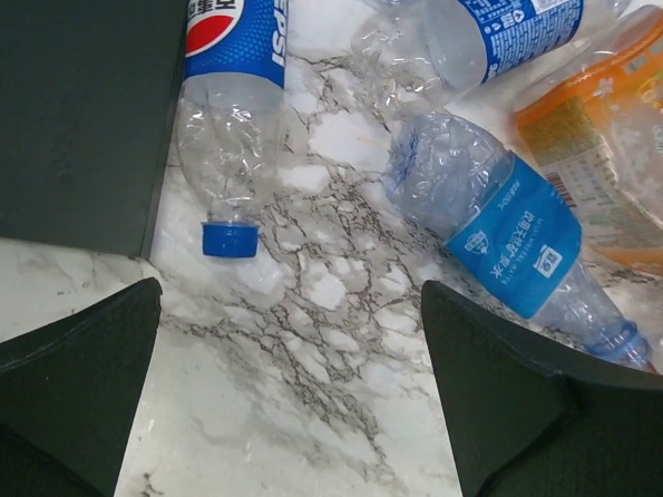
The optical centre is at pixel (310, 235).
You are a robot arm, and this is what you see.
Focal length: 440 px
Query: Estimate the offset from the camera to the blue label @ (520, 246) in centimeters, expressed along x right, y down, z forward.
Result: (11.9, 0.7, 24.5)
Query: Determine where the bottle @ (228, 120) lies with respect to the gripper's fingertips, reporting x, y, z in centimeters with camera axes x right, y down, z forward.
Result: (-3.5, -7.7, 7.3)
